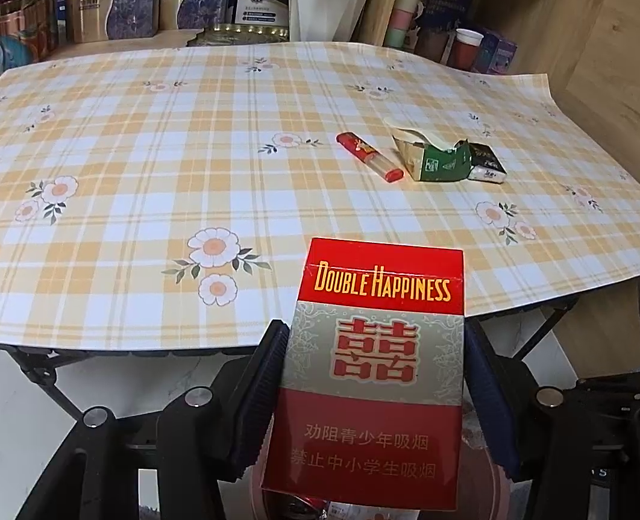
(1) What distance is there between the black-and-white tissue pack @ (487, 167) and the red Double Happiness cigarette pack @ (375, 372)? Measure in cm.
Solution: 34.3cm
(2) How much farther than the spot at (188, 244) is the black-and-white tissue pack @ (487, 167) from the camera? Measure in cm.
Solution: 10.8cm
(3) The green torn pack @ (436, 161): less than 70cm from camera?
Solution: Yes
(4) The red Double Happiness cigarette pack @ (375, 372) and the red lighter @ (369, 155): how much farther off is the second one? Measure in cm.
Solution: 26.0cm
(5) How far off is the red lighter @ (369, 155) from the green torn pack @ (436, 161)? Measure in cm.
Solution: 6.9cm
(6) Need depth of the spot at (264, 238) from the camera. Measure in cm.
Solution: 28.1cm
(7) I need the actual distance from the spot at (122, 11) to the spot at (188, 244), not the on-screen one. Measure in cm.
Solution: 71.9cm
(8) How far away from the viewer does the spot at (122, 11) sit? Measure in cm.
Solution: 60.2cm
